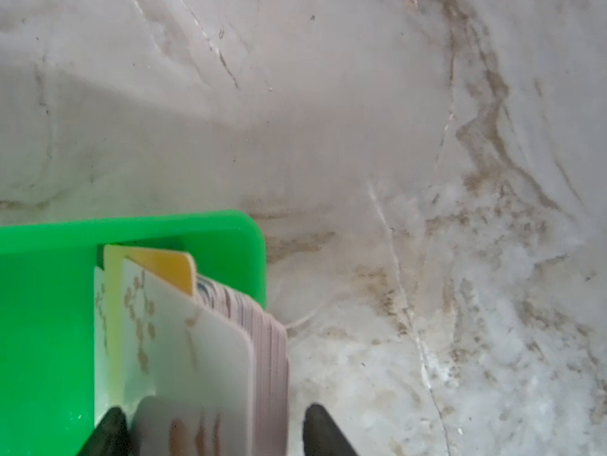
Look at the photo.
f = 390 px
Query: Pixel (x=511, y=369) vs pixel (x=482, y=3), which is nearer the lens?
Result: Pixel (x=482, y=3).
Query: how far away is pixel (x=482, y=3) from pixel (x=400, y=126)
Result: 5.9 cm.
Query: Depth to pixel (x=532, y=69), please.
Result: 18.6 cm.
